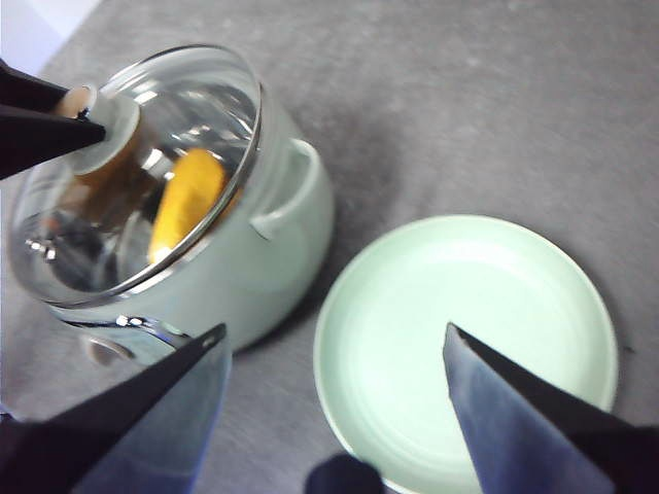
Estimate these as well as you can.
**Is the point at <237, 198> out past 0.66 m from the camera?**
No.

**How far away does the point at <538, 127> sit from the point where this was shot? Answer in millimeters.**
413 mm.

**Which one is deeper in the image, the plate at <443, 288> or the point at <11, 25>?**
The point at <11, 25>.

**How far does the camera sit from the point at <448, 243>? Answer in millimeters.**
372 mm.

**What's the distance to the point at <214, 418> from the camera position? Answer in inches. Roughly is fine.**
5 in.

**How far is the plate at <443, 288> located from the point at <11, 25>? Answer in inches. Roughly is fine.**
41 in.

